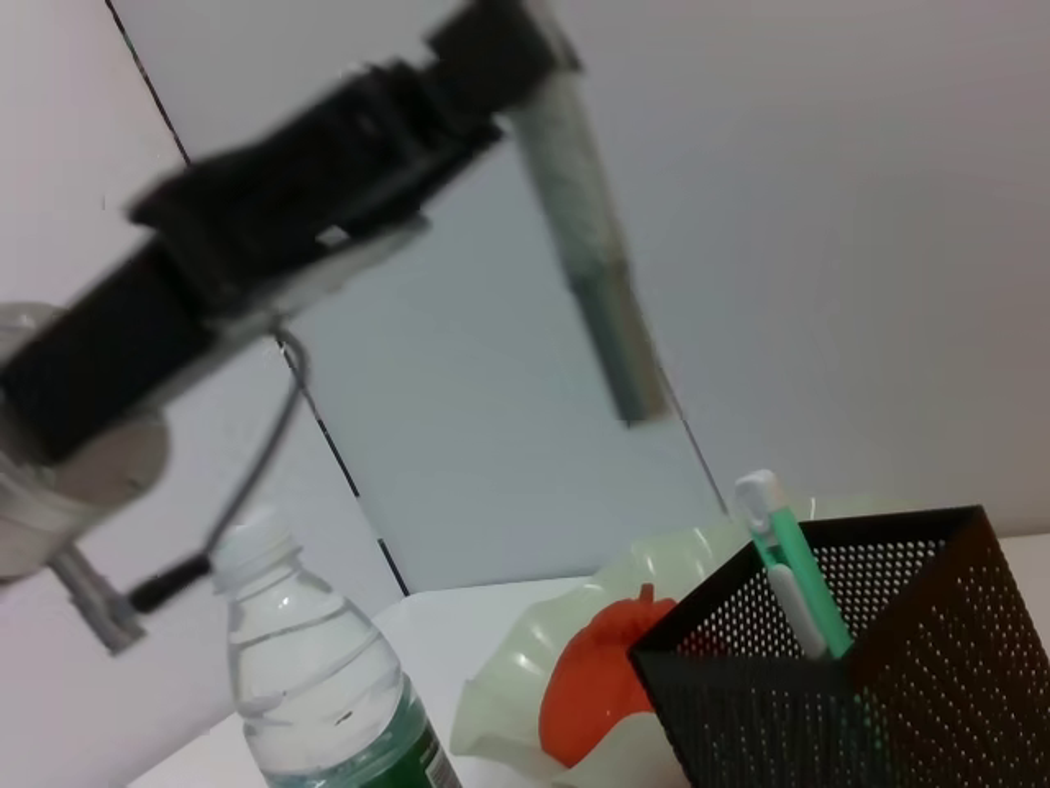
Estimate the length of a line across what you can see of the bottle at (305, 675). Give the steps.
Physical span ≈ 5.3 cm
Edge pixels: (239, 708), (382, 637)
Span in pixels = sqrt((382 - 239)^2 + (708 - 637)^2) = 160 px
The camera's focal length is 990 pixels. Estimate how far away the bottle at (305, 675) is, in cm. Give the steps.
Distance from the camera = focal length * physical span / span in pixels = 990 * 5.3 / 160 = 32.8 cm
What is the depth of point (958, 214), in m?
0.449
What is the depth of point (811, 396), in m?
0.538
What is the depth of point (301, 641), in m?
0.340
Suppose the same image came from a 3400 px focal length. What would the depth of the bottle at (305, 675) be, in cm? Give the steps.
Distance from the camera = focal length * physical span / span in pixels = 3400 * 5.3 / 160 = 112.6 cm
